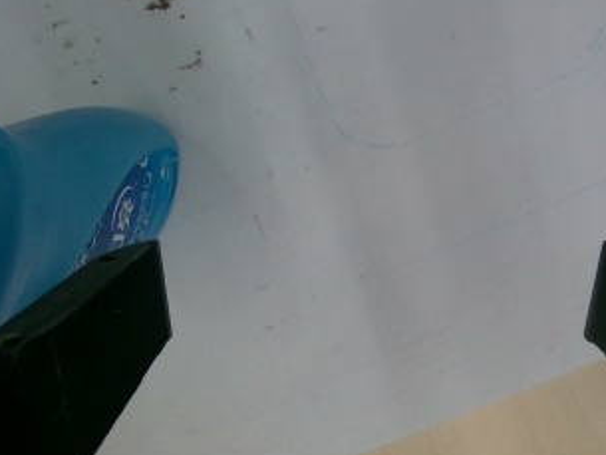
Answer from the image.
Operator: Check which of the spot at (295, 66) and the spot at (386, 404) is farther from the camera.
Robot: The spot at (386, 404).
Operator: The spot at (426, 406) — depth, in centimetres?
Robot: 29.2 centimetres.
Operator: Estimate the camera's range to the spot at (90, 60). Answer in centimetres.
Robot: 23.9 centimetres.
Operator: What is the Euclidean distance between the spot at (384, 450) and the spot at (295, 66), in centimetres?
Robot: 26.3 centimetres.
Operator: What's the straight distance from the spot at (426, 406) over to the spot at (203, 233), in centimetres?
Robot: 19.1 centimetres.
